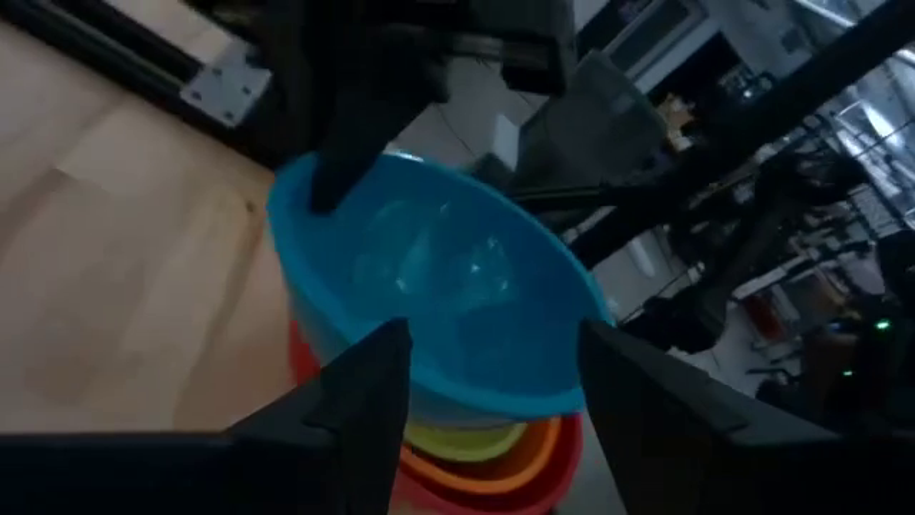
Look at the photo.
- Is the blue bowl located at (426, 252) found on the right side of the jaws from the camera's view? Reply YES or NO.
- NO
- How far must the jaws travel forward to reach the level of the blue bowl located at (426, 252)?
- 12.4 centimetres
